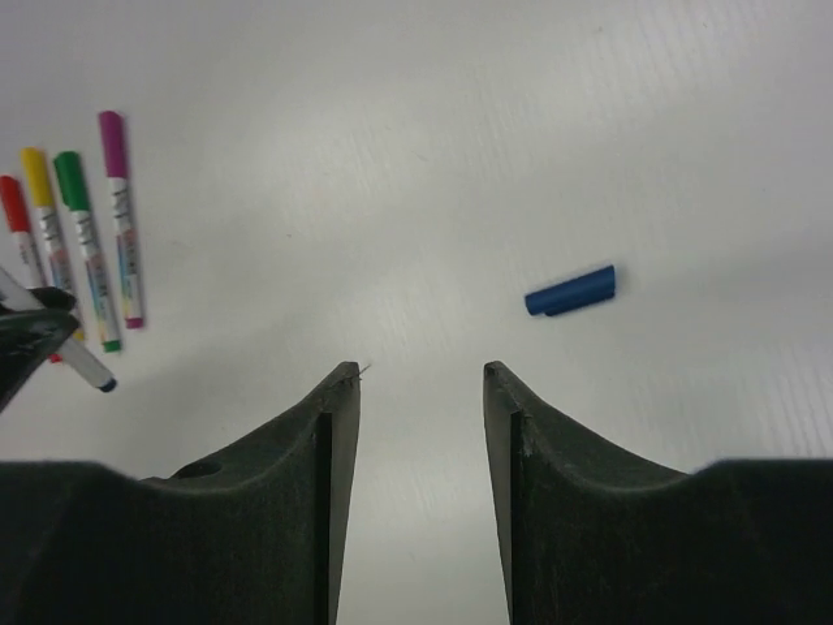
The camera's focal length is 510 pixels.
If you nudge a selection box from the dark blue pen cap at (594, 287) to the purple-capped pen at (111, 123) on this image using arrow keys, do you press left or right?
Left.
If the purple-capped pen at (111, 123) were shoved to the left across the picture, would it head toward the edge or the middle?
The edge.
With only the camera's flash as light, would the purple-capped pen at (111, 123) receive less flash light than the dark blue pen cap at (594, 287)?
Yes.
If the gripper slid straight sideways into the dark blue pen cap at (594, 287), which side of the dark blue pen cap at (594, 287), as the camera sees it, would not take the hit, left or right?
Right.
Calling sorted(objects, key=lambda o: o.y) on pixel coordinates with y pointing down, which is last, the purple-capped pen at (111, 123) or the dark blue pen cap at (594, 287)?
The dark blue pen cap.
